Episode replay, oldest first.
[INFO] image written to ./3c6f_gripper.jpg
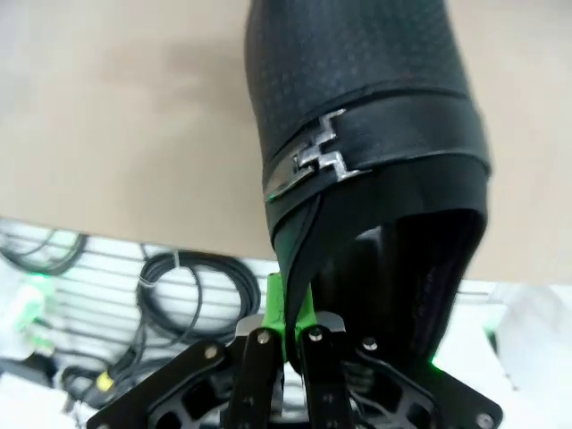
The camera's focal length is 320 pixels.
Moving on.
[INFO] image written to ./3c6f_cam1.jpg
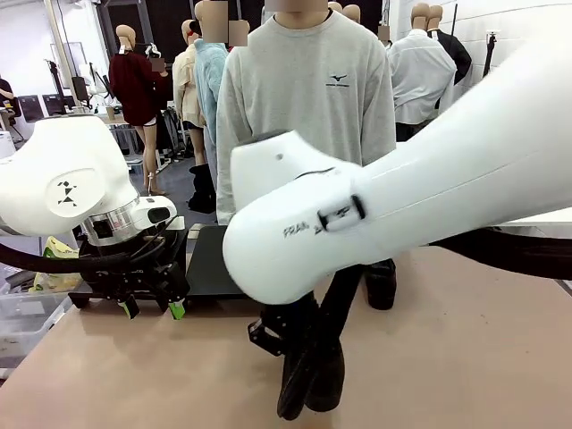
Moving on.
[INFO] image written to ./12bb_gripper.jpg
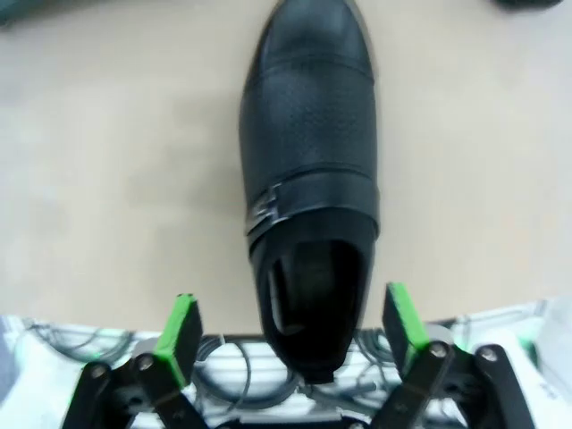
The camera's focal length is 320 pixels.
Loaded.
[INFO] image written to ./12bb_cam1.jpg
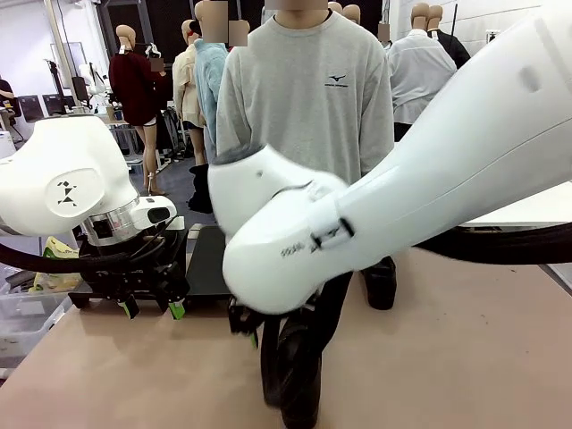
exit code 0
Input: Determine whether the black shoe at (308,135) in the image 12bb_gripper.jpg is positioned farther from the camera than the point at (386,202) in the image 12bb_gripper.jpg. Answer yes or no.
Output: no
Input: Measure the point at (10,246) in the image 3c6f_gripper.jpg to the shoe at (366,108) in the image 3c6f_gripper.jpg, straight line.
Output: 54.3 centimetres
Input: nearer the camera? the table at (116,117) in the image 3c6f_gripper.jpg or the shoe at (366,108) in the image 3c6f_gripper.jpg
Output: the shoe
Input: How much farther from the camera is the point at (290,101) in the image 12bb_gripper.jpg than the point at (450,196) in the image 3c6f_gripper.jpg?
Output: 9.9 centimetres
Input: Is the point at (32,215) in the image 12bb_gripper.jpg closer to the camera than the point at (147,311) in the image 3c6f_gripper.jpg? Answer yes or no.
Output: yes
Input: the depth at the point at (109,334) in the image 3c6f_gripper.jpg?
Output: 47.9 centimetres
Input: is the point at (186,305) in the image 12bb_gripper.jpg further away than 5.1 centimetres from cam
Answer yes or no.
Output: yes
